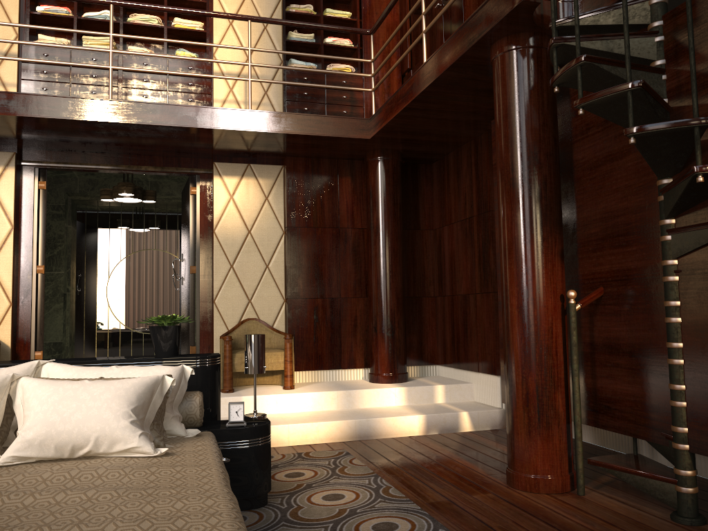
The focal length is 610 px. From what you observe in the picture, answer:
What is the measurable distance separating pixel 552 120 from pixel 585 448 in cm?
202

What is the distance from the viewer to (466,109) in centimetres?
413

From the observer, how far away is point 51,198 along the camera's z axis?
6.26 metres

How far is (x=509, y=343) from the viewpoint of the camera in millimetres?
2985

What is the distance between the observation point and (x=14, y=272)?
471 centimetres

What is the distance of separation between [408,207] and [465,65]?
2.22 m

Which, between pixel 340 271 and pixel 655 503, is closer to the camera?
pixel 655 503

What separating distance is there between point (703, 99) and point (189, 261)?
13.1 ft

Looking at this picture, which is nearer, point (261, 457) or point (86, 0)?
point (261, 457)

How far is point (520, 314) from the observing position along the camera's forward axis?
2933mm

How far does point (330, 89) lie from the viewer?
220 inches

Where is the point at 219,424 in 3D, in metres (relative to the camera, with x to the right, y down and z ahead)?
(-0.60, 0.71, 2.73)

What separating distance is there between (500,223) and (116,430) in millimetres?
1989

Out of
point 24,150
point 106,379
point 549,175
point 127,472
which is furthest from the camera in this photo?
point 24,150

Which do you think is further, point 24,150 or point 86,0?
point 24,150

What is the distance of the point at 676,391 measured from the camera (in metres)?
2.45

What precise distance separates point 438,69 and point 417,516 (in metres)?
2.41

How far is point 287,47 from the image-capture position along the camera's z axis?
225 inches

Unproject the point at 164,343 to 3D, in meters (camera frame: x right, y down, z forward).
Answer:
(-0.89, 0.37, 2.89)

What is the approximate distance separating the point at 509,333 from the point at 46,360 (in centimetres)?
209

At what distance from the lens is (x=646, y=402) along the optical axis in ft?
8.66

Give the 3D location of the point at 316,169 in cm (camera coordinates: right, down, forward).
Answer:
(-33, -84, 532)

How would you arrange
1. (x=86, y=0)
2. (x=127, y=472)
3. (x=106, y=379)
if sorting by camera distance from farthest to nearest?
(x=86, y=0) → (x=106, y=379) → (x=127, y=472)
